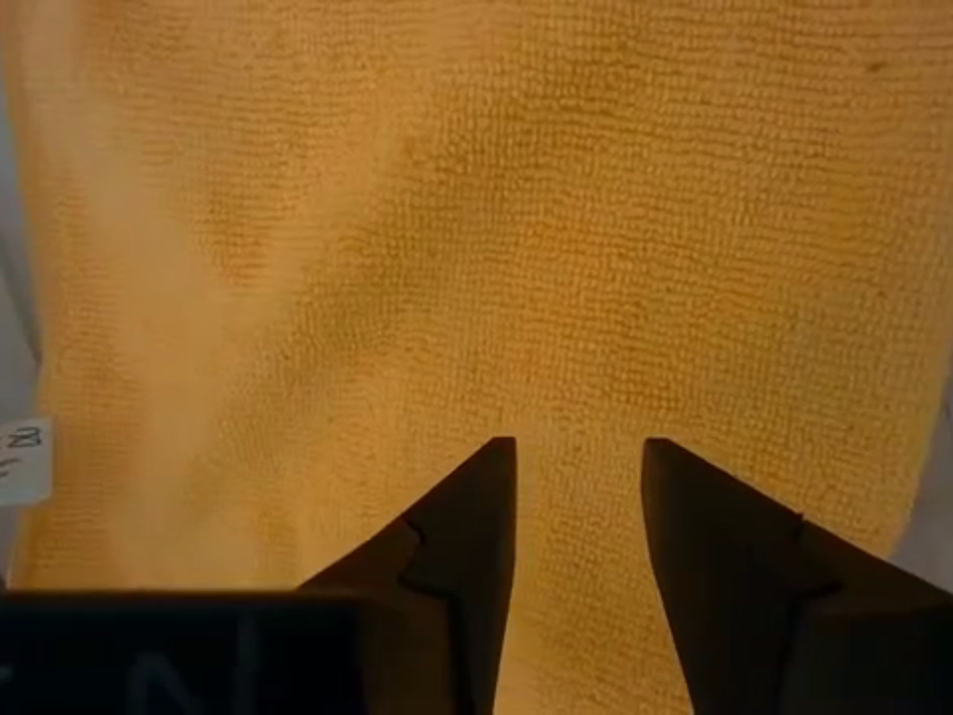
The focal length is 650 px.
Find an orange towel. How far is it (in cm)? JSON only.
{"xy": [489, 259], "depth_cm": 13.1}
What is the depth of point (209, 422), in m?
0.156
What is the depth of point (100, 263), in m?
0.154
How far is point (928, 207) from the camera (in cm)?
10.9
